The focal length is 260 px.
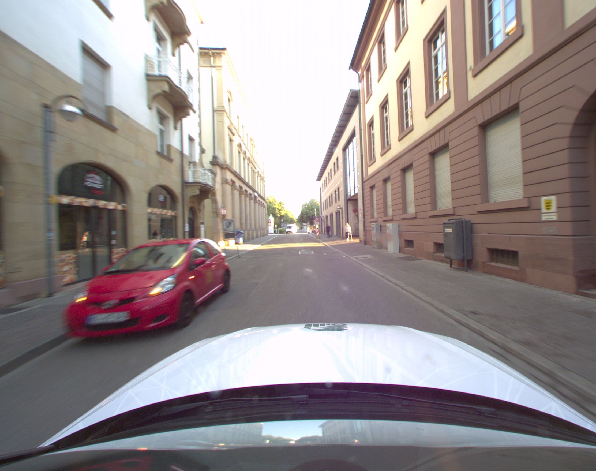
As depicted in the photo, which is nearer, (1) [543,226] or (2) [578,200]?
(2) [578,200]

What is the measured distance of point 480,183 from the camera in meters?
6.70

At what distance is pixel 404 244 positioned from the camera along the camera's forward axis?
12.0 meters

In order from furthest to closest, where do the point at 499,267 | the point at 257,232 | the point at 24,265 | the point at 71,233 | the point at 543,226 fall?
the point at 257,232, the point at 71,233, the point at 24,265, the point at 499,267, the point at 543,226

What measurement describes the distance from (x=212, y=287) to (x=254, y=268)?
490 centimetres

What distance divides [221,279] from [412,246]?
8260mm

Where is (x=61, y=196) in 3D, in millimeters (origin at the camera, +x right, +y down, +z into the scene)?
(-6519, -1092, 7854)

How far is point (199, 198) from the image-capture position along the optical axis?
1731cm

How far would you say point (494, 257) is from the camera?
647 cm

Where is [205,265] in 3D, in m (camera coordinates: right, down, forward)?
(-1.89, 0.59, 5.61)

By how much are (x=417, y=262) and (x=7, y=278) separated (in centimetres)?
1093

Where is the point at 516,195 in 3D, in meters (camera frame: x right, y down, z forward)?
(5.29, -0.96, 5.76)

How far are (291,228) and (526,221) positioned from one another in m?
63.0

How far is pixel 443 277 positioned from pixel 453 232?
152 cm

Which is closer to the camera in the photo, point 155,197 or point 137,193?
point 137,193

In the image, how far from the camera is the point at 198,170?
15.6 metres

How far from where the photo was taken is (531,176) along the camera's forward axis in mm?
5104

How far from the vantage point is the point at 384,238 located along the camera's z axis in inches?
578

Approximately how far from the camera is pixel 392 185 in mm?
13046

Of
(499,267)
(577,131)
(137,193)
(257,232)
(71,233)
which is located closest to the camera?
(577,131)

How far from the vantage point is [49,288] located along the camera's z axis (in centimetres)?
712

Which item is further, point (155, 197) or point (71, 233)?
point (155, 197)

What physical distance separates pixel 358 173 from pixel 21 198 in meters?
18.2
